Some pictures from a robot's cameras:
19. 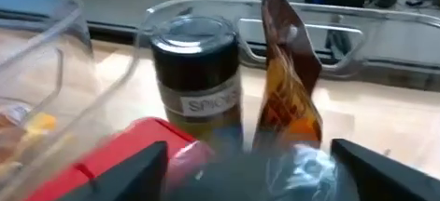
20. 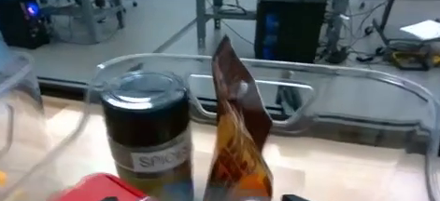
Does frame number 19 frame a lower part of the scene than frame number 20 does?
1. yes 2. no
1
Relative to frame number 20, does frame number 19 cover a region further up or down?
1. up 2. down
2
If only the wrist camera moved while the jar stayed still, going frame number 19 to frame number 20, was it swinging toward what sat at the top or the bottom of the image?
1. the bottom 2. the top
2
